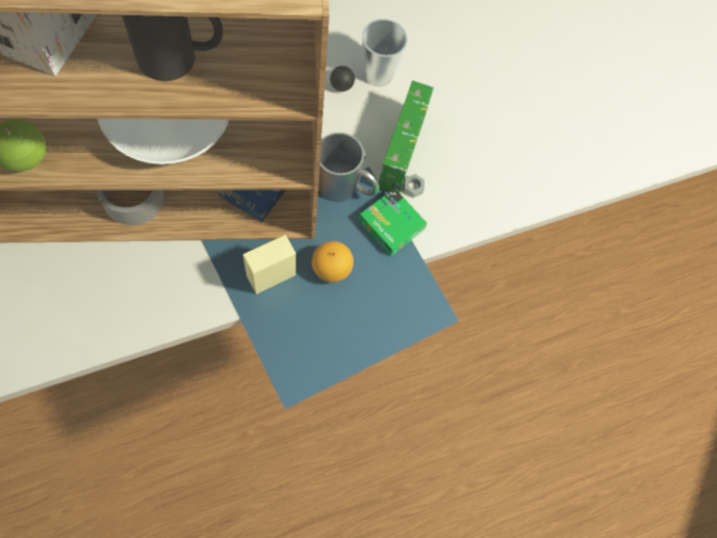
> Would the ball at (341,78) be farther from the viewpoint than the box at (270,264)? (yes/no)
yes
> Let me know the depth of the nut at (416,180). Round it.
125 cm
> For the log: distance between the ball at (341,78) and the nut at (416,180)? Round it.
21 cm
